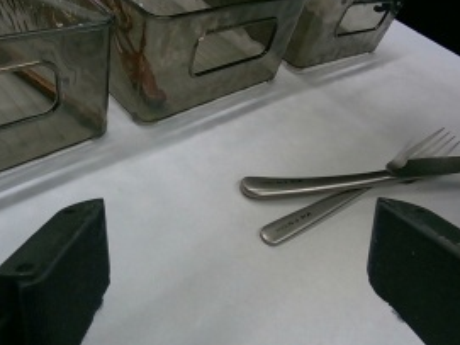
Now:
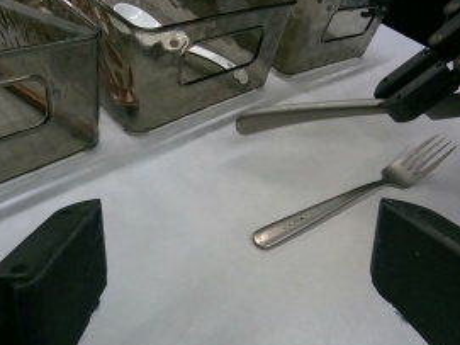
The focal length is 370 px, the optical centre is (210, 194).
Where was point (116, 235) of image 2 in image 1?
[122, 226]
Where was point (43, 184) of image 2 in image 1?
[49, 172]
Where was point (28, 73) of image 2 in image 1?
[37, 59]
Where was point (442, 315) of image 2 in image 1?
on the gripper
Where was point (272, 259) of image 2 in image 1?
[279, 255]
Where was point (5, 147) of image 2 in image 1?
[13, 133]
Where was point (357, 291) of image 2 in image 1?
[363, 290]
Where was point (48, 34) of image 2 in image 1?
[58, 19]
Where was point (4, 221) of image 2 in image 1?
[10, 209]
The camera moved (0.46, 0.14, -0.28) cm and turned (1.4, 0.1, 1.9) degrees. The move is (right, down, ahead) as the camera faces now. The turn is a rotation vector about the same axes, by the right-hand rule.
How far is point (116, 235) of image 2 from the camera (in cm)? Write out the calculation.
Same point in image 1: (122, 226)
Lens distortion: small
With the camera's turn undone = (122, 226) rotated by (-1.4, -0.1, -1.9) degrees = (122, 238)
Shift in x = 122 - 116 = 6 px, too small to triangulate
Estimated depth ≈ 20.0 cm
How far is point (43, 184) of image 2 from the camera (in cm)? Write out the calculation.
Same point in image 1: (49, 172)
Lens distortion: small
With the camera's turn undone = (49, 172) rotated by (-1.4, -0.1, -1.9) degrees = (48, 186)
Shift in x = 48 - 43 = 5 px, too small to triangulate
Estimated depth ≈ 21.2 cm
